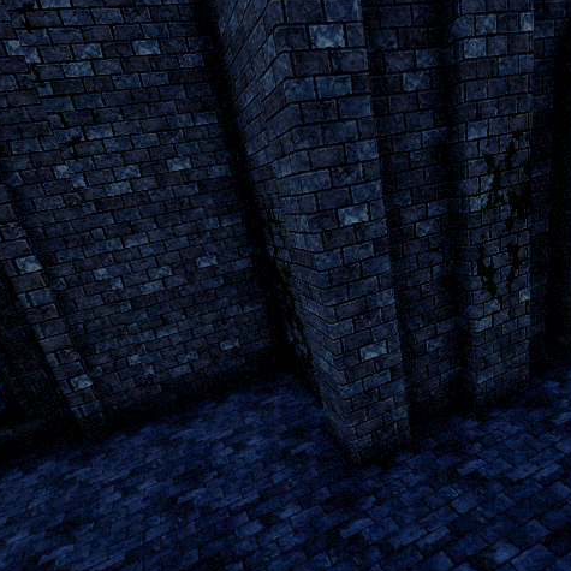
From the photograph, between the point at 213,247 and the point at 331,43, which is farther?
the point at 213,247

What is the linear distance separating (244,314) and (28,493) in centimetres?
409

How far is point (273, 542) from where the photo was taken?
3.67 metres

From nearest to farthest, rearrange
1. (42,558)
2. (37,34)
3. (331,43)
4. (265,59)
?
1. (331,43)
2. (265,59)
3. (42,558)
4. (37,34)

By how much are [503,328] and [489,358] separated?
43 cm

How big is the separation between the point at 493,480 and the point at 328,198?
341 cm

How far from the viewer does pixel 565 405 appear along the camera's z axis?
4629 millimetres

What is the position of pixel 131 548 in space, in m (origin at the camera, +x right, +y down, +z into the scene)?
(-1.66, 2.86, 4.02)

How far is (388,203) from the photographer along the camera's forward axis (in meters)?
4.27

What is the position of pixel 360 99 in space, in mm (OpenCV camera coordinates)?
(697, -1678, 3669)

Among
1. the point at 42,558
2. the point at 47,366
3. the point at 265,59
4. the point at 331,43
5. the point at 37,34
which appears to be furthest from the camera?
the point at 47,366

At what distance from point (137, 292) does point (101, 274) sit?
1.88 feet

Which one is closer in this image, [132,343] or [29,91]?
[29,91]

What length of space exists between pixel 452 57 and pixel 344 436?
4.30 meters

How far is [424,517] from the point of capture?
139 inches

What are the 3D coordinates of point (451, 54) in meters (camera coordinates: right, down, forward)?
(1.71, -2.33, 4.08)

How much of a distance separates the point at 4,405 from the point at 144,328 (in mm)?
2582

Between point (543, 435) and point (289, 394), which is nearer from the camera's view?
point (543, 435)

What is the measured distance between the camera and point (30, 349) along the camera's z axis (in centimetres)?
628

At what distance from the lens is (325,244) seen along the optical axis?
379 cm

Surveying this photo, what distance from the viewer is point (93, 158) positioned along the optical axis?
19.7 feet

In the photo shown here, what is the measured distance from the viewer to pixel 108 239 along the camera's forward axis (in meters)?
6.22

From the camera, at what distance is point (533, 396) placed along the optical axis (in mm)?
4965
